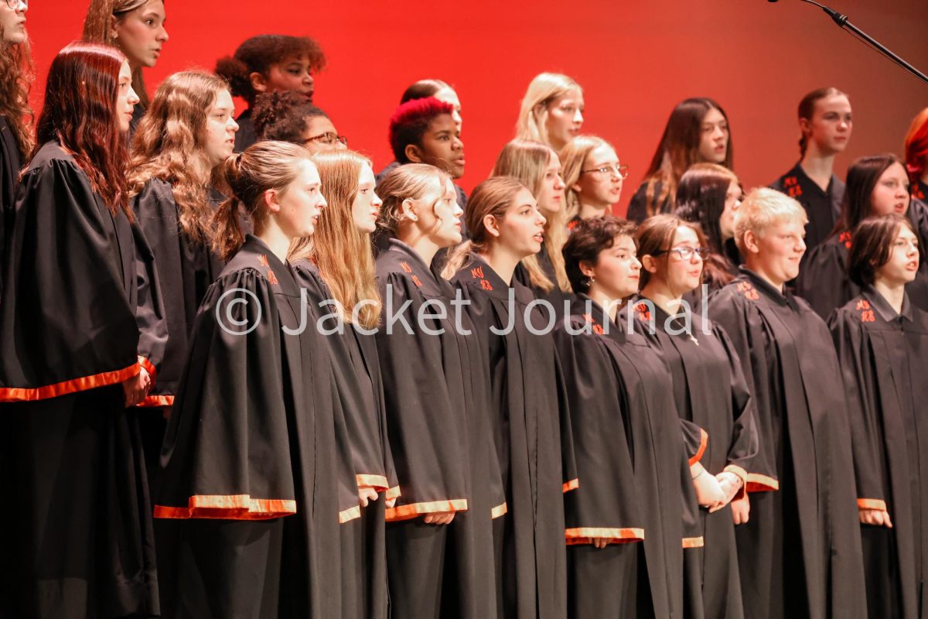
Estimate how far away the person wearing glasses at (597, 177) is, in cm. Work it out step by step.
Edges: (575, 137), (575, 226)
Physical span ≈ 37.8 cm
Span in pixels = 226 − 137 = 89 px
Focal length ≈ 2480 px
Distance = focal length × physical span ÷ span in pixels = 2480 × 37.8 ÷ 89 = 1053.3 cm
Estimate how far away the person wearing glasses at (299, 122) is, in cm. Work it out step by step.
Edges: (253, 120), (346, 141)
Physical span ≈ 34.3 cm
Span in pixels = √((346 − 253)² + (141 − 120)²) = 95 px
Distance = focal length × physical span ÷ span in pixels = 2480 × 34.3 ÷ 95 = 895.4 cm
